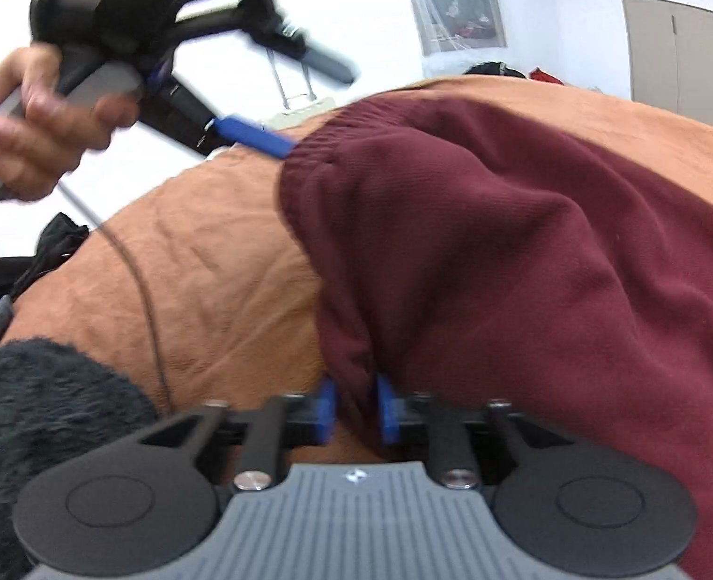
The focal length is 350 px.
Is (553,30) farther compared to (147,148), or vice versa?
(553,30)

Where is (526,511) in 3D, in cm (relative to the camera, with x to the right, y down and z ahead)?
(3.3, 4.2, 5.1)

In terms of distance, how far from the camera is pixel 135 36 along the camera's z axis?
13.1cm

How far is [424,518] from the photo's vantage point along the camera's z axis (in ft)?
0.175

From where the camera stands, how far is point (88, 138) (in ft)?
0.501

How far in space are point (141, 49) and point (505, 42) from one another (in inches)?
104.84

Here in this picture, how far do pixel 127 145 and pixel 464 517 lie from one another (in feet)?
5.689

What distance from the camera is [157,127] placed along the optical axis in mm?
184

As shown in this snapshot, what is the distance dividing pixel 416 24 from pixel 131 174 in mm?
1757

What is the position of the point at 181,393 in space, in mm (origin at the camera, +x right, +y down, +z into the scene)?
(-108, 63, 190)

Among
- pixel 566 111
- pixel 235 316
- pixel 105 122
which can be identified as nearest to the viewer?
pixel 105 122

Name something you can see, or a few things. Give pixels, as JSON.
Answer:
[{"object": "dark red pants", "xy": [502, 243]}, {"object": "thin cable", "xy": [142, 280]}]

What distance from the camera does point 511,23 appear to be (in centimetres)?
181.1

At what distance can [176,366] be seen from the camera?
20.3cm

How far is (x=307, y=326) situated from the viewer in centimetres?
21.6

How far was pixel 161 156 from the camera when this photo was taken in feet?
4.419

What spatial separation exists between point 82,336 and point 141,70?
0.228 metres

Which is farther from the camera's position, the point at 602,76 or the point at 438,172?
the point at 602,76
